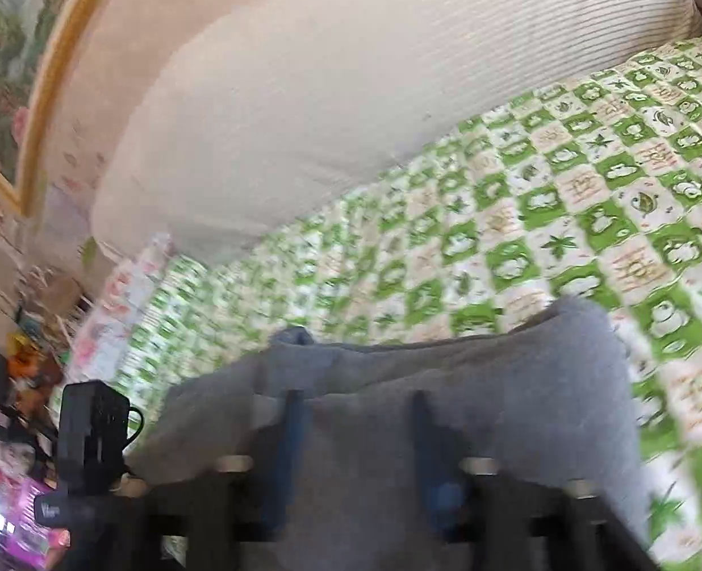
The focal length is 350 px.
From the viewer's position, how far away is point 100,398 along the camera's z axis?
17.9cm

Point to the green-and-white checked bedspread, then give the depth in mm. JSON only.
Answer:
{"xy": [643, 205], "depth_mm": 170}

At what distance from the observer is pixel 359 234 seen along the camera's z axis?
0.418m

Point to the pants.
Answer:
(529,406)

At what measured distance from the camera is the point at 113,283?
22.13 inches

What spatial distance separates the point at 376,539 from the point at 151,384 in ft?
1.841

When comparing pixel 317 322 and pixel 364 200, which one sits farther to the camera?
pixel 364 200

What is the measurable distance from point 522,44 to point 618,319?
41.5cm

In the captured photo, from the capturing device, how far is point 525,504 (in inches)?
2.43

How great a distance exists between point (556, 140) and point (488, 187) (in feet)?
0.287

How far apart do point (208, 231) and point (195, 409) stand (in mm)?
443

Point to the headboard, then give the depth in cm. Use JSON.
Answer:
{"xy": [387, 75], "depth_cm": 43.6}

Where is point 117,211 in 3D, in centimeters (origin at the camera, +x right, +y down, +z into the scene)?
(-56.4, -18.7, 69.4)

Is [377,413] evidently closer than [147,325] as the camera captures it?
Yes

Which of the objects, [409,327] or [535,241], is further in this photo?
[409,327]

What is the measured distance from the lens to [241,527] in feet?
0.211

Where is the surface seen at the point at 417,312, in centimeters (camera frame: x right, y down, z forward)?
(5.2, 2.1, 27.0)

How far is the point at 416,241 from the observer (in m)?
0.328

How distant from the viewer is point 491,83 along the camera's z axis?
403 mm

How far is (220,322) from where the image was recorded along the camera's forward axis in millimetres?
531
